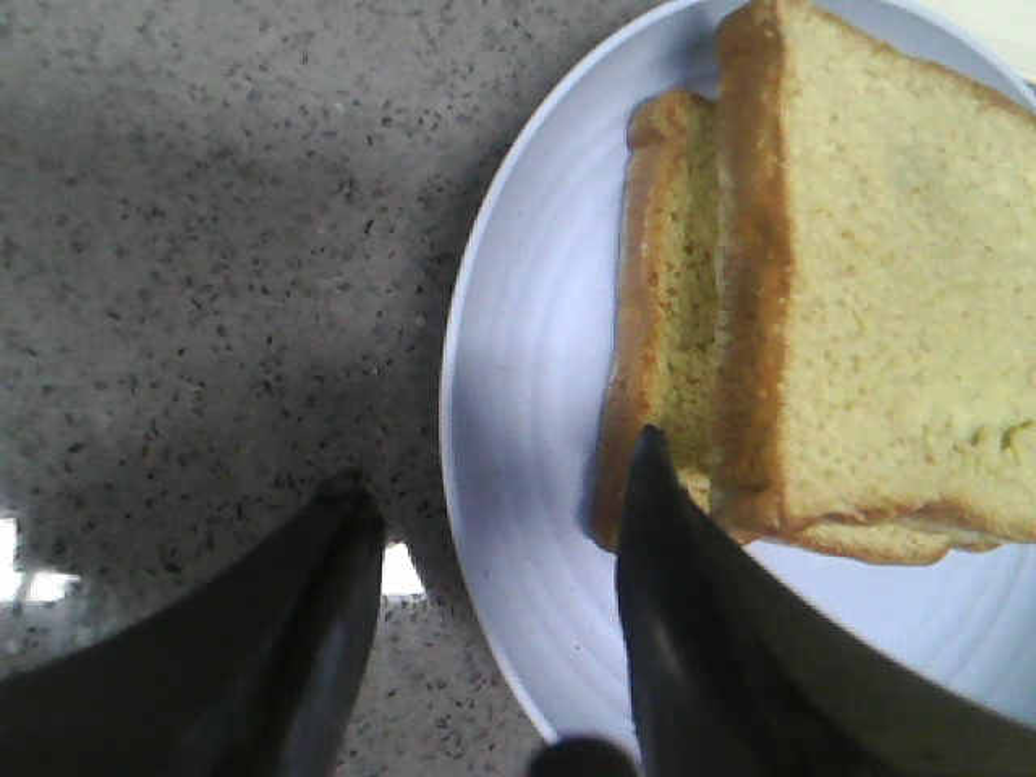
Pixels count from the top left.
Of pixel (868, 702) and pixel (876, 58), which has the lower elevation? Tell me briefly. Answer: It's pixel (876, 58).
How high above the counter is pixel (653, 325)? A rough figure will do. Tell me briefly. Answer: It's 1 inch up.
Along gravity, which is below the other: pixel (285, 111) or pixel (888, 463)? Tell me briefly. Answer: Pixel (285, 111) is lower.
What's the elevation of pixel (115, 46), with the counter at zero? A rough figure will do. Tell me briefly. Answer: It's 0 inches up.
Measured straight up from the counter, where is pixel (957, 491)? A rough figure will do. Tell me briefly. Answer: It's 3 inches up.
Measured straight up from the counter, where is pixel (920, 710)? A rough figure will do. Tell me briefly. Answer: It's 6 inches up.
